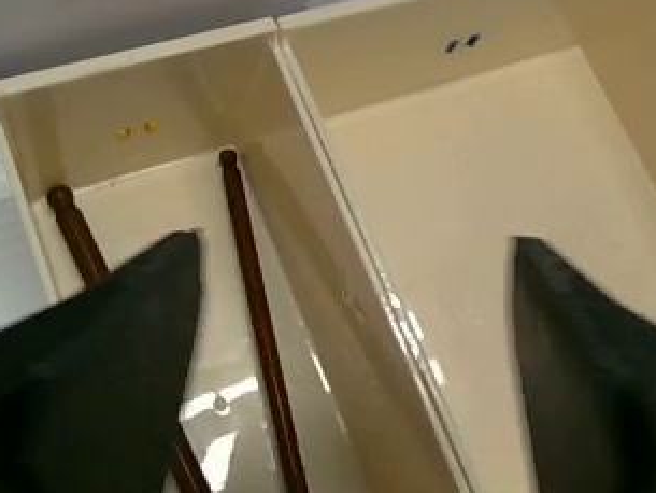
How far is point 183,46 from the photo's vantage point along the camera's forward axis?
214mm

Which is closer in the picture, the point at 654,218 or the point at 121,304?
the point at 121,304

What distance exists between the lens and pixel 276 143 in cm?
24.7

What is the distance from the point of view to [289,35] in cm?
22.4

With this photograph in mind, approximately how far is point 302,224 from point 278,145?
2.5cm

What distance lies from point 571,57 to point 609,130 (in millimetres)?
33

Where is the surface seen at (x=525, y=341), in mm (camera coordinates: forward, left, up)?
(130, -30, -14)

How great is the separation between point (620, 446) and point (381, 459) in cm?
17.5

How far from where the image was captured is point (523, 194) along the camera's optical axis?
1.004 feet

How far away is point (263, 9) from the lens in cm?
31.1

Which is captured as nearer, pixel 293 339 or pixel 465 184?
pixel 293 339

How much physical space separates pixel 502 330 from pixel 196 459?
108mm

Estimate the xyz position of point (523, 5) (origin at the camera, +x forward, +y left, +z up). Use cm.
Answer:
(26.8, -6.4, 7.9)

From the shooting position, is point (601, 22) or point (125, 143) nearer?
point (125, 143)

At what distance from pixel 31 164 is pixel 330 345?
0.101 m

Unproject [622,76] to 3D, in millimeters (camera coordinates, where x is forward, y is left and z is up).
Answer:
(315, -114, 65)

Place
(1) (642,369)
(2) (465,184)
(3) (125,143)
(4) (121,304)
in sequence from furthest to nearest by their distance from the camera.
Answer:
1. (2) (465,184)
2. (3) (125,143)
3. (4) (121,304)
4. (1) (642,369)

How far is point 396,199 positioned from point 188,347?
16.2 centimetres

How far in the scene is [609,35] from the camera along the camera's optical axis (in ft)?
1.024

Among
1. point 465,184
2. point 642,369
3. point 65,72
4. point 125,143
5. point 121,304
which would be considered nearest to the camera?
point 642,369

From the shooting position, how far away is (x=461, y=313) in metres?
0.288

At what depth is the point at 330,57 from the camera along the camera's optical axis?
0.247 meters

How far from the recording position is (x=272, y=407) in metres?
0.264
